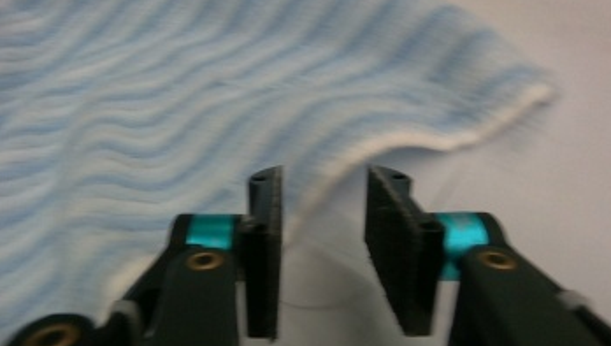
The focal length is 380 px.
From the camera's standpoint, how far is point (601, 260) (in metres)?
0.11

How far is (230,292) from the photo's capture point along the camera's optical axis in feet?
0.19

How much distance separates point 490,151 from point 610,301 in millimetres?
54

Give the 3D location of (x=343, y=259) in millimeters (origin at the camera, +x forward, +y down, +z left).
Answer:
(117, 26, -11)

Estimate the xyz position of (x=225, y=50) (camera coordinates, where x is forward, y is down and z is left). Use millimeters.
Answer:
(191, -61, 40)

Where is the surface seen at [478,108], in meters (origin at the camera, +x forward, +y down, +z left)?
(0.145, -0.024, -0.064)

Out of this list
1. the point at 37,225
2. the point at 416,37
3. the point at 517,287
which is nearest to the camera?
the point at 517,287

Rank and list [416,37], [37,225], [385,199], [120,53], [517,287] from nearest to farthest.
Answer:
[517,287]
[385,199]
[37,225]
[416,37]
[120,53]

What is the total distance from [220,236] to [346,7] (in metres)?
0.14

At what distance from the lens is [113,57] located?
202 millimetres

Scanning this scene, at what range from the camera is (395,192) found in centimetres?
8.4

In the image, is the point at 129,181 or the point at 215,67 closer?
the point at 129,181

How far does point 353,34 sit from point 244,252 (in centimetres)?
13.3

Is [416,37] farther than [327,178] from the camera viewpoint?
Yes

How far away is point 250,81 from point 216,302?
13.2 centimetres

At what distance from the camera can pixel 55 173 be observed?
15.3cm

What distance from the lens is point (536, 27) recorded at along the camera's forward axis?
16.6 centimetres

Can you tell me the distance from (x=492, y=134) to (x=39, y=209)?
0.562ft

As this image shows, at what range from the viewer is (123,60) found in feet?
0.65

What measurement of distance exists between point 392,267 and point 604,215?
0.248ft

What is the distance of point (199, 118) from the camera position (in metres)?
0.16

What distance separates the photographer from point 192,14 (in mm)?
208

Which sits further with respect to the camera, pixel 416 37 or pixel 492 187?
pixel 416 37
